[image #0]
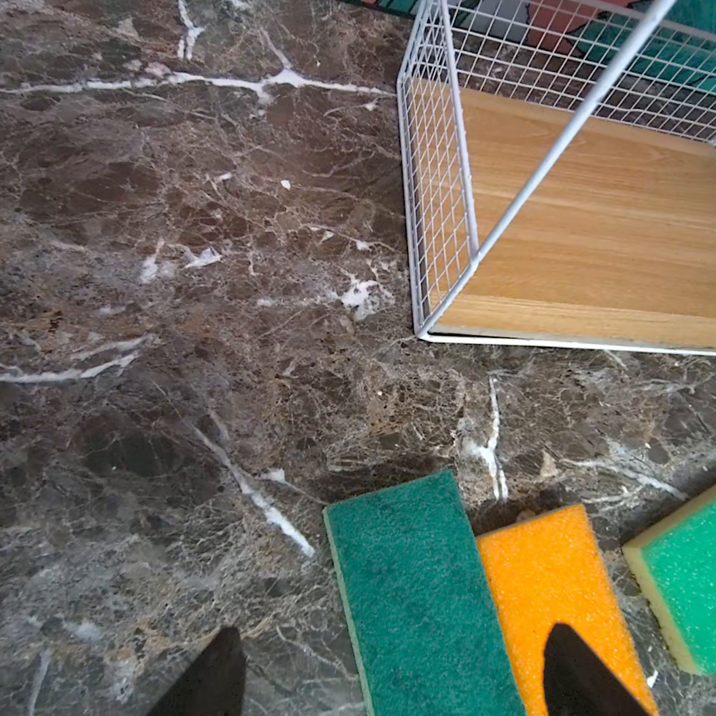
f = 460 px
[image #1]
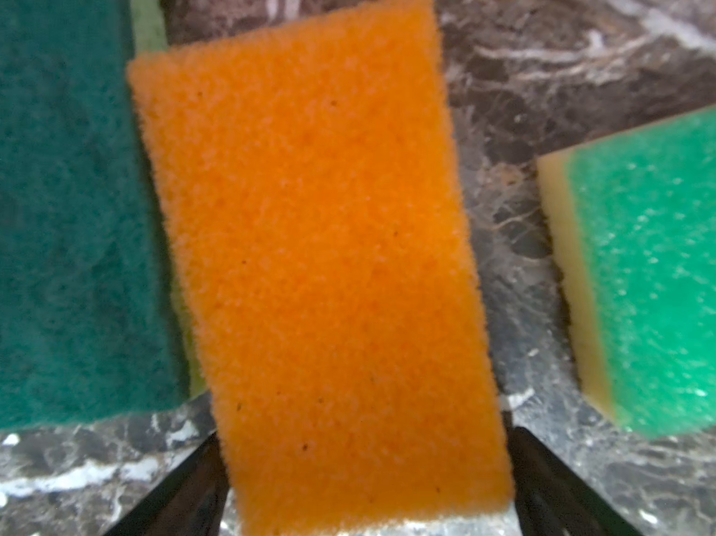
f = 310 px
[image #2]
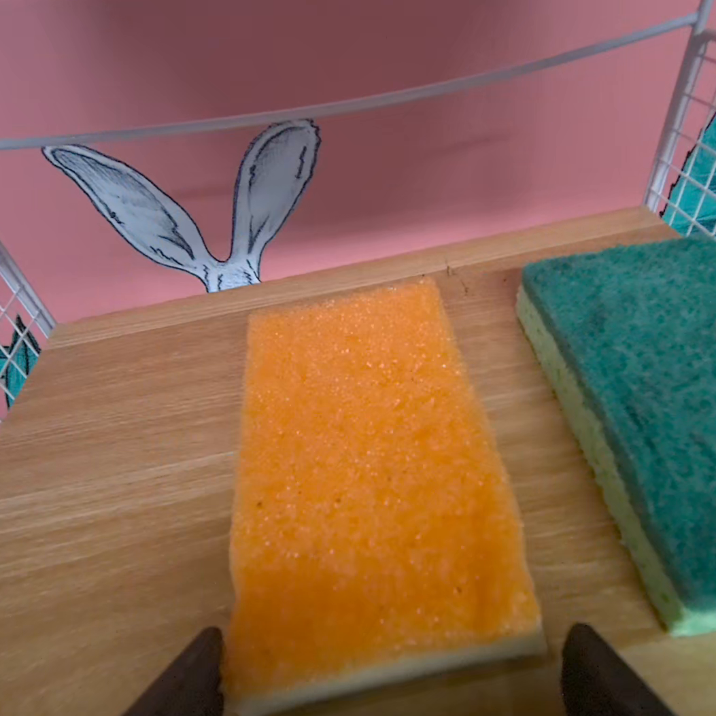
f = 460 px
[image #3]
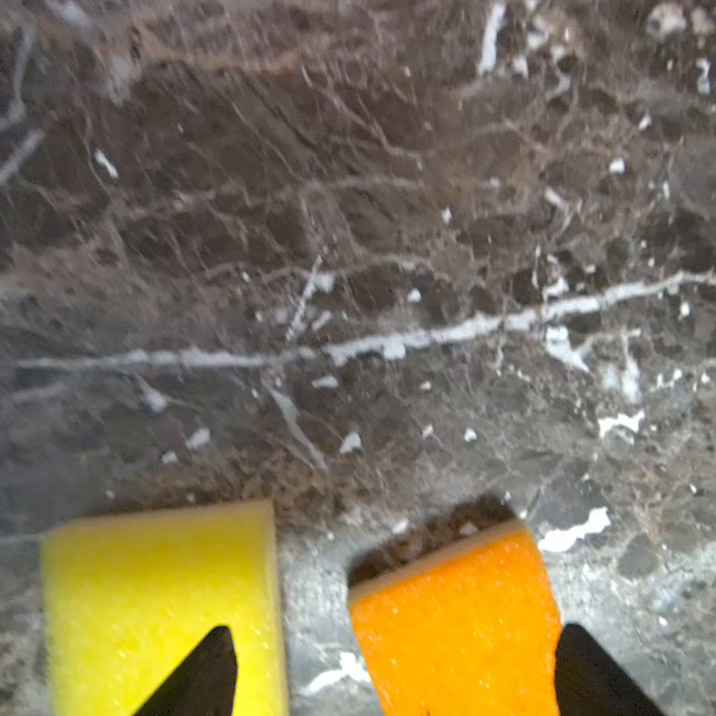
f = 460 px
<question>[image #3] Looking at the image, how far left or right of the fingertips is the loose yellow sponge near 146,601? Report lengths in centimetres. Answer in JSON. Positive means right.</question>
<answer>{"right_cm": -7.5}</answer>
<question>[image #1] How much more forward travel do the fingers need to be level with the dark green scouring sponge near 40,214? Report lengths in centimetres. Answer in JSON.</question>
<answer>{"result_cm": 1.0}</answer>
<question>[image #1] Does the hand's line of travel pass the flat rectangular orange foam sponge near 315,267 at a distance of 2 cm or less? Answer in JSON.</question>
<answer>{"result": false}</answer>
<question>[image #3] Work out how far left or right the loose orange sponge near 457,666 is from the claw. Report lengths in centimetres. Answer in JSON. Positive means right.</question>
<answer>{"right_cm": 2.4}</answer>
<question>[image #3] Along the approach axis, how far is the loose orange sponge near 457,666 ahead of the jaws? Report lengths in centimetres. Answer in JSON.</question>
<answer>{"result_cm": 3.8}</answer>
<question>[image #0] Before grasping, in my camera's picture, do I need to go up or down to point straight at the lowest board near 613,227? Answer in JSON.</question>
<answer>{"result": "up"}</answer>
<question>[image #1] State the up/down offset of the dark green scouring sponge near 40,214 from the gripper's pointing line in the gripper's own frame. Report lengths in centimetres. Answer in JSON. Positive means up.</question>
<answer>{"up_cm": 6.5}</answer>
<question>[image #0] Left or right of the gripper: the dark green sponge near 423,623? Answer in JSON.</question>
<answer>{"result": "right"}</answer>
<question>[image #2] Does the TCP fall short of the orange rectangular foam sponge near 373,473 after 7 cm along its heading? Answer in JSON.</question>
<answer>{"result": false}</answer>
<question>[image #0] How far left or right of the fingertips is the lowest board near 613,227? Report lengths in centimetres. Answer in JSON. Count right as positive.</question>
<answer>{"right_cm": 17.2}</answer>
